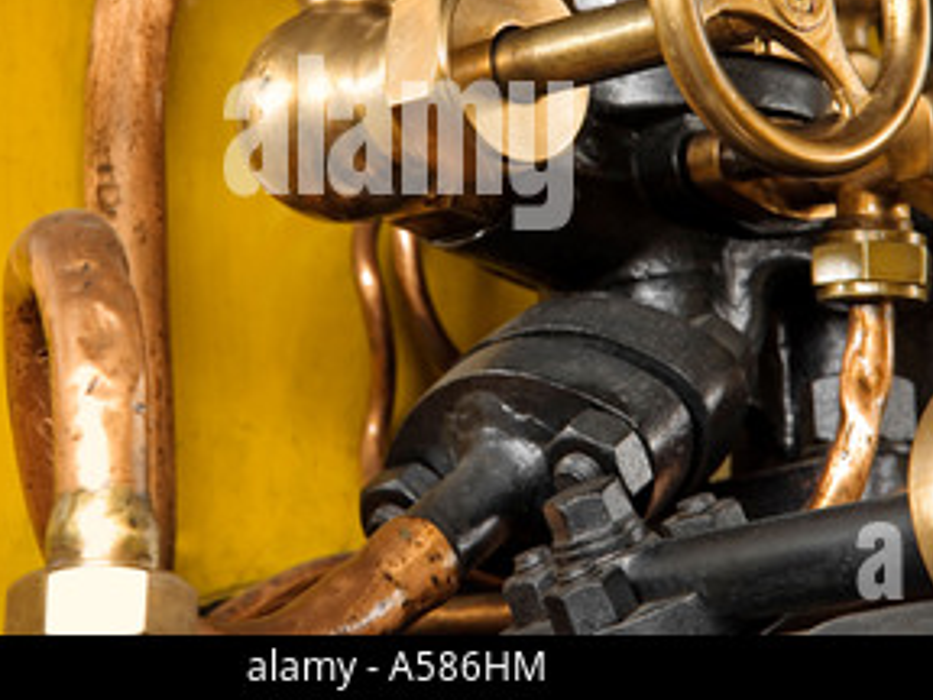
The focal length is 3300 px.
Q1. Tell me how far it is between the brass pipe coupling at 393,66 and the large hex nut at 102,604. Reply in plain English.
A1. The estimated distance from the large hex nut at 102,604 to the brass pipe coupling at 393,66 is 21.0 cm.

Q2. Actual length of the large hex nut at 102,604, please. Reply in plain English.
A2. Along its longest axis, the large hex nut at 102,604 measures 4.8 cm.

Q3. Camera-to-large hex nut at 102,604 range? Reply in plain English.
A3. The large hex nut at 102,604 sits 83.8 cm from the camera.

